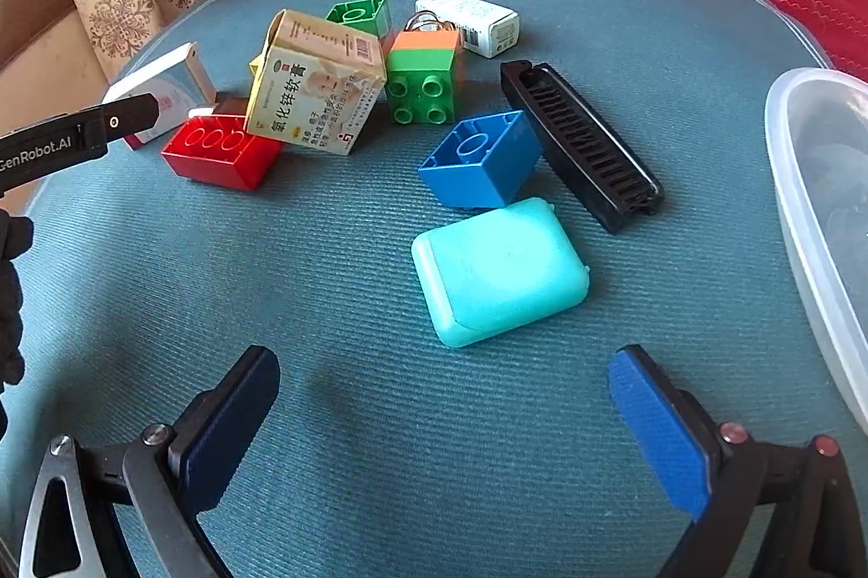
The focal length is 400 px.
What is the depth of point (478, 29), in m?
0.198
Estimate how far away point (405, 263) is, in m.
0.140
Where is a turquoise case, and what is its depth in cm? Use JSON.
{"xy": [502, 270], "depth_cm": 11.7}
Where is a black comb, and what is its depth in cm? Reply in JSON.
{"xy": [585, 150], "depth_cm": 14.5}
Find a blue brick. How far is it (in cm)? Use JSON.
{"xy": [484, 159], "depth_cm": 11.9}
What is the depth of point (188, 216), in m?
0.168
